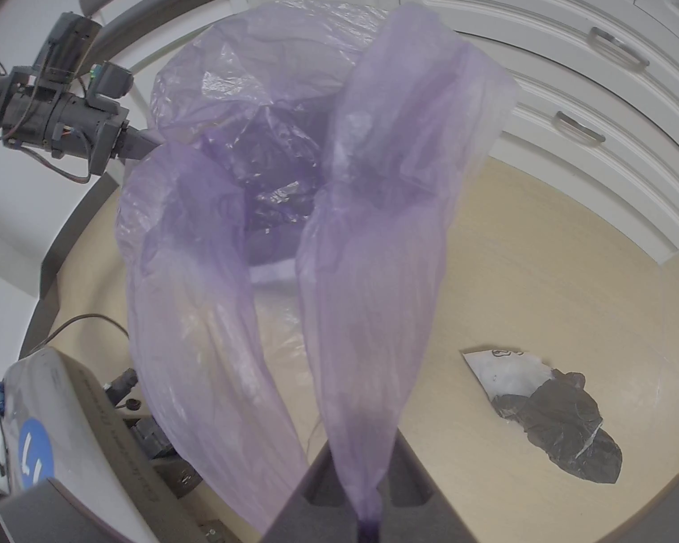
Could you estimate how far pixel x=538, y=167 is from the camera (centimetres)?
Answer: 39.5
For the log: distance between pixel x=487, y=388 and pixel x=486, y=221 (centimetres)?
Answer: 29.8
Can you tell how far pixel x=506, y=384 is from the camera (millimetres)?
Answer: 204
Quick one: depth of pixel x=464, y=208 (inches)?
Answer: 15.8
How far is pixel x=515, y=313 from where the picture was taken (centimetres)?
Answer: 29.1
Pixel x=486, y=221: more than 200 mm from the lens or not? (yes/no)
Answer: yes
